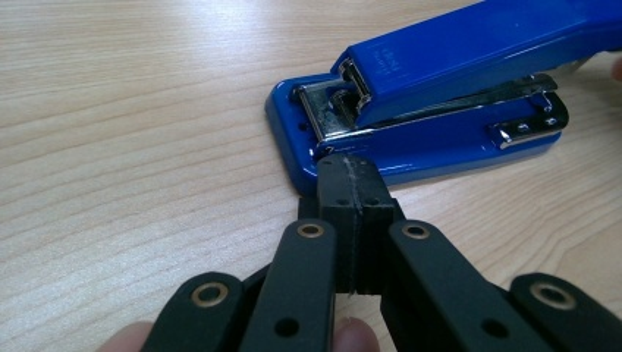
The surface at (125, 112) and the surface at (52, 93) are 2.6 cm apart.
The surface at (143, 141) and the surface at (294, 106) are 5.5 cm apart.
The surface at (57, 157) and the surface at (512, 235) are 16.6 cm apart.
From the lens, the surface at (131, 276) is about 9.0 cm away.
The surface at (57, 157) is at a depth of 10.2 cm.
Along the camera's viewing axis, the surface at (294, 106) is 11.8 cm out.
